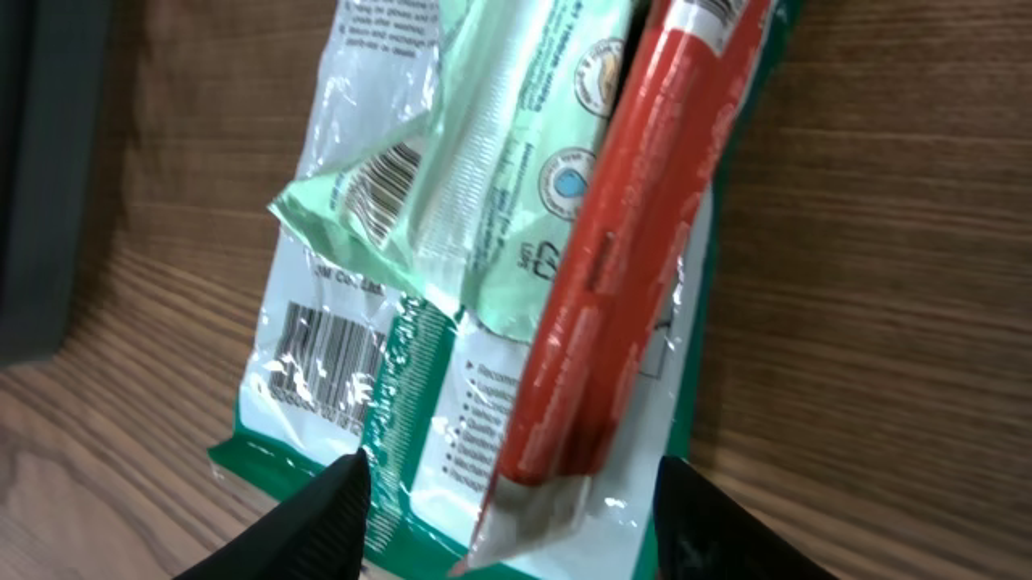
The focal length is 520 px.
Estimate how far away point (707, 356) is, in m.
0.124
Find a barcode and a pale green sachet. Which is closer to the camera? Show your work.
Barcode: pixel (328, 347), depth ≈ 15.6 cm
Pale green sachet: pixel (442, 216), depth ≈ 10.9 cm
Compare the depths: 10.9 < 15.6
Closer to the camera: pale green sachet
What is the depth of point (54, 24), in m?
0.218
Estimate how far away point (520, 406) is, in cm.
10.0
